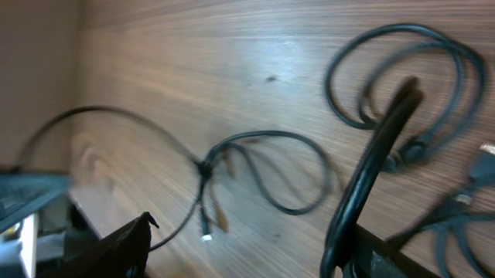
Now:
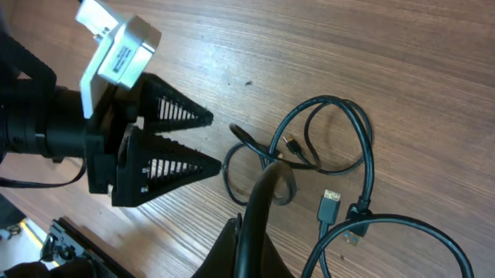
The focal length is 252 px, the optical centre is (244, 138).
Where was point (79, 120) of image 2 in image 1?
out of view
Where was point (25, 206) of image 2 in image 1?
[99, 228]
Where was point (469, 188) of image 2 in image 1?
out of view
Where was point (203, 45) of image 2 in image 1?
[215, 42]
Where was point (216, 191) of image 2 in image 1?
[247, 226]
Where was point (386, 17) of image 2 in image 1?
out of view
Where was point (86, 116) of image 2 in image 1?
out of view
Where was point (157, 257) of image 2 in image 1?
out of view
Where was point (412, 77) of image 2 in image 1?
out of view
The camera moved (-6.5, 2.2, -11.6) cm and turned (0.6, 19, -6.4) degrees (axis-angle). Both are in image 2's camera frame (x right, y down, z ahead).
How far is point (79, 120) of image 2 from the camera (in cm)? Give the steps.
Same point in image 1: out of view, so can't triangulate
Depth by eye: about 18.8 cm
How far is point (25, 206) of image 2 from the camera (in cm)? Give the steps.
Same point in image 1: (99, 228)
Lens distortion: small
Without the rotation = (99, 228) rotated by (-0.6, -19, 6.4) degrees = (-60, 233)
Shift in x = -60 - 25 = -85 px
Pixels from centre = -60 - 244 = -304 px
Depth = (focal length * move right - pixels from centre * move ahead) / shift = (252 * (-6.5) - (-304) * (-11.6)) / (-85) = (-1638 - 3526.4) / (-85) = -5164.4 / (-85) = 60.8 cm
